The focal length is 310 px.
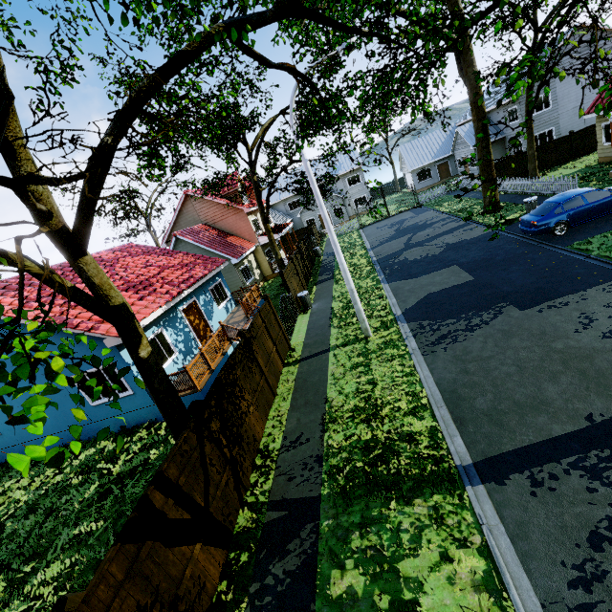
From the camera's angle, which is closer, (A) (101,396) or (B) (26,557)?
(B) (26,557)

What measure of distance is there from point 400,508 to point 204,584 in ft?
11.9

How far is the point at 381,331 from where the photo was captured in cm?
1192

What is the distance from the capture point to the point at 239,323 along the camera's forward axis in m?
16.5

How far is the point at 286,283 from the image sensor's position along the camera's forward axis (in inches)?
634

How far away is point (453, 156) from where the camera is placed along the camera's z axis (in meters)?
40.5

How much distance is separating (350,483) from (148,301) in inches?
412

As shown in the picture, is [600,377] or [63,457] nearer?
[63,457]

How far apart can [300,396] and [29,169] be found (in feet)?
27.5

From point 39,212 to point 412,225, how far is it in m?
26.2

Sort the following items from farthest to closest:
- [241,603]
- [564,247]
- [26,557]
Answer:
1. [564,247]
2. [26,557]
3. [241,603]

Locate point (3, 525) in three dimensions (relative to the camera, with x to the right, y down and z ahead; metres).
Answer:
(-9.19, 6.66, 9.29)

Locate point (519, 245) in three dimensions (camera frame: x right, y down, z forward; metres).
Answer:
(10.02, -2.85, 14.34)

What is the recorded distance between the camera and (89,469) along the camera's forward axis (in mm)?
10523

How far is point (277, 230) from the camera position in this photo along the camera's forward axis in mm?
28234

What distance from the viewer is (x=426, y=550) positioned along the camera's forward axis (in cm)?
491

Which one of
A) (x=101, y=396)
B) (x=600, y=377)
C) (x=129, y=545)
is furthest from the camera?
(x=101, y=396)

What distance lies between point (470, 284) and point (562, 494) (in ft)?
29.7

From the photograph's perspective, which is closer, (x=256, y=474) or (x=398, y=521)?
(x=398, y=521)

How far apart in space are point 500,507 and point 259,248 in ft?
81.1

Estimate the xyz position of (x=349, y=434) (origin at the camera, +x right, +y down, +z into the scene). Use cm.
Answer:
(109, 322, 766)

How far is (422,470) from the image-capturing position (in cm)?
616

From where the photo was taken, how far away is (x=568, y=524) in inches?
180
